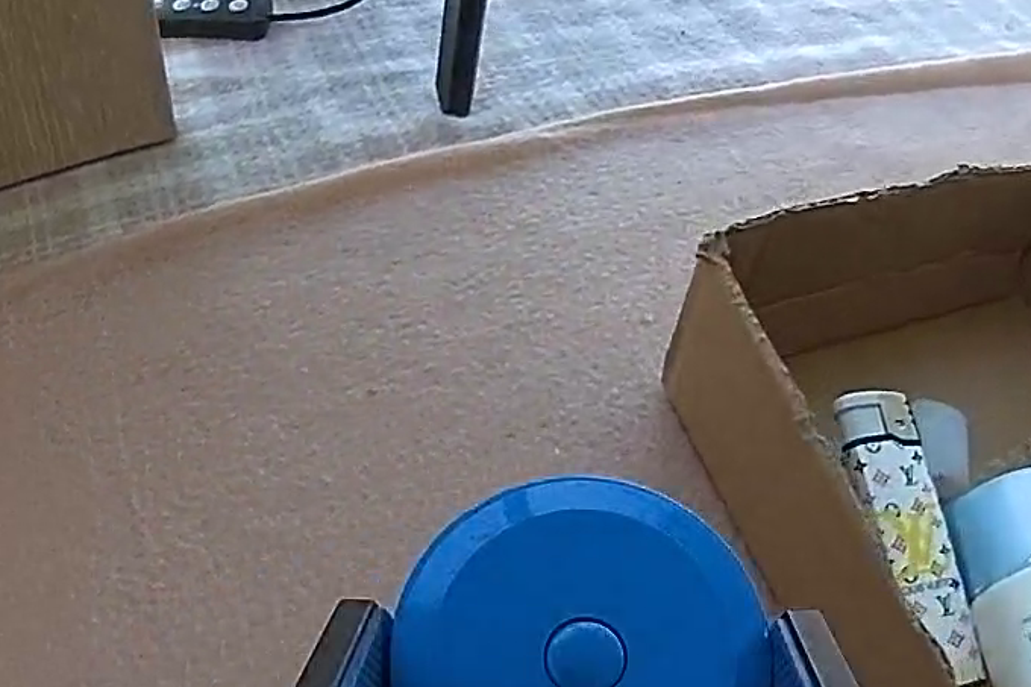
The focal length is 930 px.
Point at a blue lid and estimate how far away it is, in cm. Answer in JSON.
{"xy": [578, 642], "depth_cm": 11.3}
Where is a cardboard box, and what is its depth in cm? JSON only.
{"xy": [1009, 293], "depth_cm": 33.2}
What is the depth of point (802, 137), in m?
0.382
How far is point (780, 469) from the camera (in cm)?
22.7
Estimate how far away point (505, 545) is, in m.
0.118
